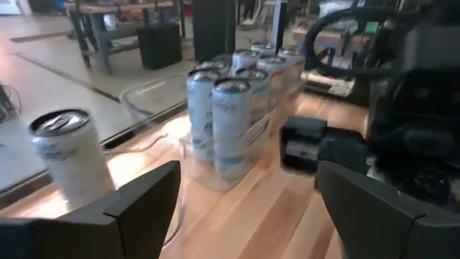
Camera frame vertical offset sign from the tool axis for the silver-white soda can seen at (254, 75) - up
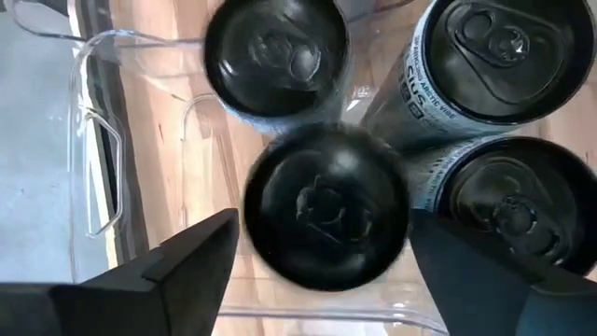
Camera frame vertical offset sign from the tool axis for the smooth round can seen at (276, 52) - up
